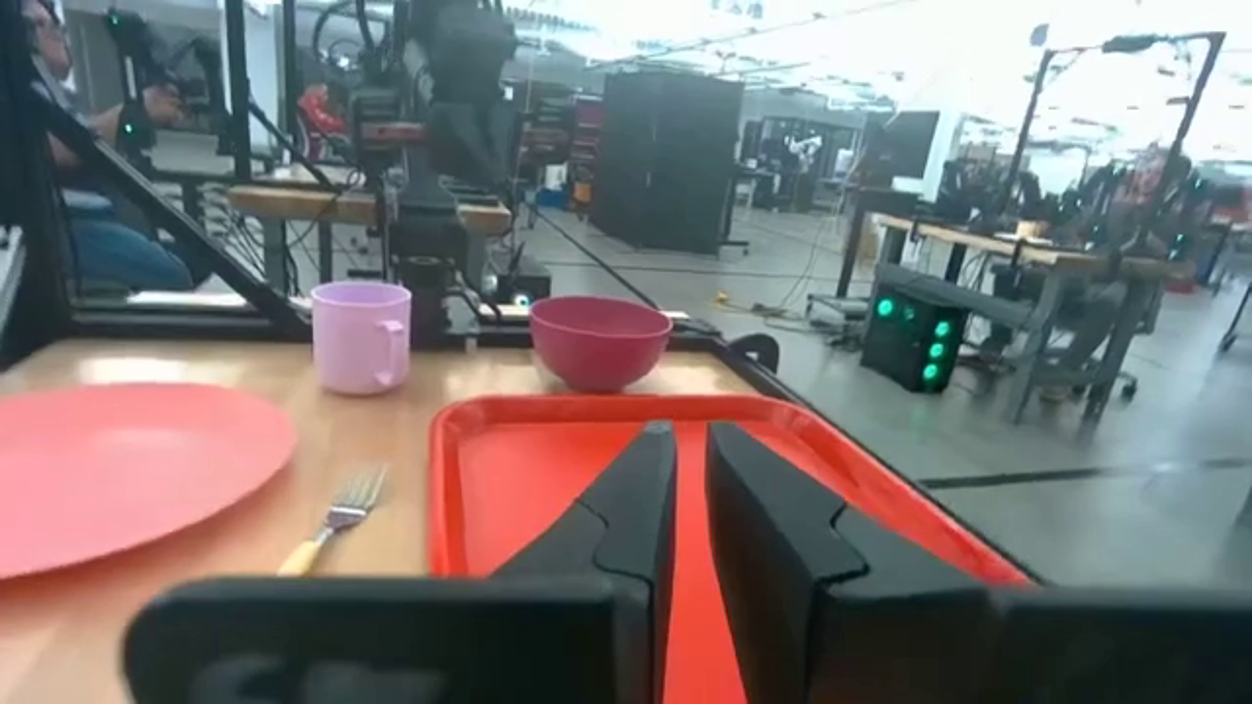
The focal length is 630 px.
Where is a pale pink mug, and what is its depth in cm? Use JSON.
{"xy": [362, 309], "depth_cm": 55.7}
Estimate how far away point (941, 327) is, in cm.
345.8
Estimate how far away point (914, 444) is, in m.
2.843
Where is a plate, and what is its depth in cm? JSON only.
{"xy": [132, 458], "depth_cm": 44.1}
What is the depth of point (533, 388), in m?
0.652
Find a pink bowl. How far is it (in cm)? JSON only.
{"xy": [580, 345], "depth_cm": 62.2}
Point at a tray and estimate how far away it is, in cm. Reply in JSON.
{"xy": [523, 450], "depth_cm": 51.9}
